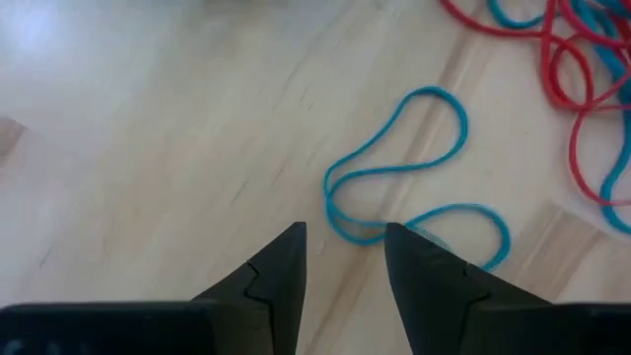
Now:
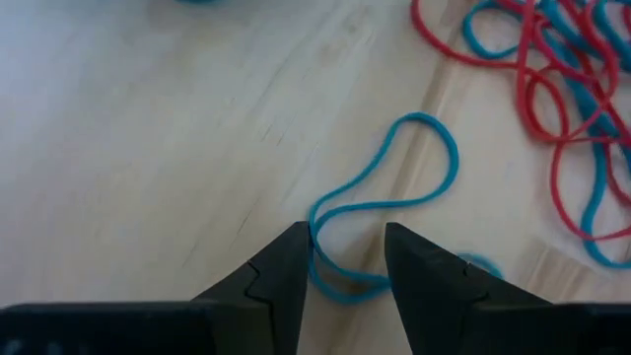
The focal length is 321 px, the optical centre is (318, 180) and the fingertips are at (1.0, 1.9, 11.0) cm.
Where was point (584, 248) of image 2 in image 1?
[600, 212]
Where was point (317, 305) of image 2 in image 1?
[332, 249]
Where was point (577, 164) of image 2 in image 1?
[600, 132]
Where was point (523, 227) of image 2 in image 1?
[537, 190]
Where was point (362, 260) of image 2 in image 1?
[375, 213]
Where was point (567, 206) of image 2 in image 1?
[585, 173]
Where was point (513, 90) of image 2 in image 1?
[537, 58]
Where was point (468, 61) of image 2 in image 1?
[492, 32]
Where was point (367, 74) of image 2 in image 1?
[389, 50]
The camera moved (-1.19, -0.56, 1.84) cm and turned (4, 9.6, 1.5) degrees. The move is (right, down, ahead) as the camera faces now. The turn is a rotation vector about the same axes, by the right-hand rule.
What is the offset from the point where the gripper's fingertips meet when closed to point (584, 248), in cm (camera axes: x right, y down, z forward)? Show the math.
Same point in image 1: (600, 212)
Lens distortion: small
Without the rotation = (600, 212) rotated by (-4, -9.6, -1.5) degrees = (519, 224)
Parallax in x = 519 - 584 = -65 px
Pixels from centre = 519 - 318 = 201 px
Depth = (focal length * move right - pixels from centre * move ahead) / parallax = (321 * (-1.19) - 201 * 1.84) / (-65) = (-381.99 - 369.84) / (-65) = -751.83 / (-65) = 11.6 cm
Right of the camera ≈ 9.8 cm
Down from the camera ≈ 2.5 cm
Offset = (right, down, depth) - fingertips = (9.8, 2.5, 11.6) - (1.0, 1.9, 11.0) = (8.8, 0.6, 0.6) cm
Between the fingers? no
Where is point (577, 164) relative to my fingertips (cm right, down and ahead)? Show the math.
Same point in image 1: (600, 132)
Lens distortion: small
Without the rotation = (600, 132) rotated by (-4, -9.6, -1.5) degrees = (514, 153)
Parallax in x = 514 - 577 = -63 px
Pixels from centre = 514 - 318 = 196 px
Depth = (focal length * move right - pixels from centre * move ahead) / parallax = (321 * (-1.19) - 196 * 1.84) / (-63) = (-381.99 - 360.64) / (-63) = -742.63 / (-63) = 11.8 cm
Right of the camera ≈ 9.7 cm
Down from the camera ≈ -0.6 cm
Offset = (right, down, depth) - fingertips = (9.7, -0.6, 11.8) - (1.0, 1.9, 11.0) = (8.7, -2.5, 0.8) cm
Between the fingers? no
